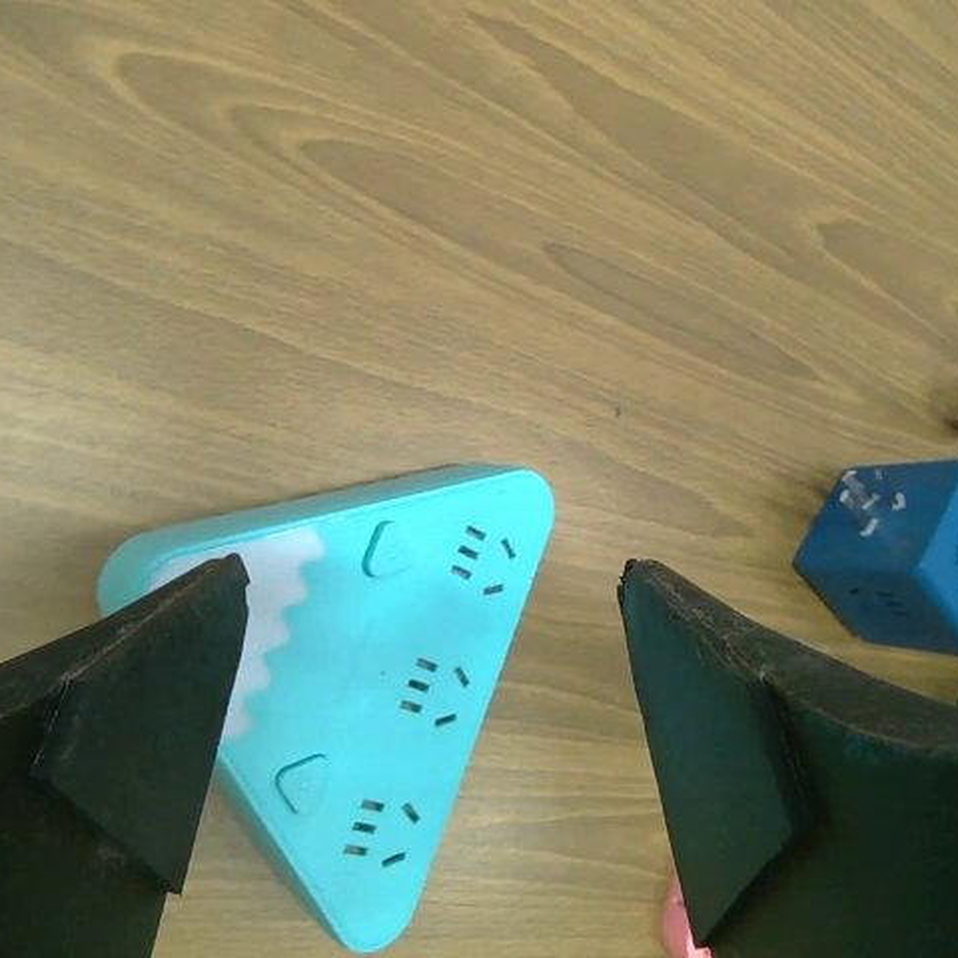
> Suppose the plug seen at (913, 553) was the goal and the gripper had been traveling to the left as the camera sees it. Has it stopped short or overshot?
Overshot.
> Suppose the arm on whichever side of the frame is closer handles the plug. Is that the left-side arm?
No.
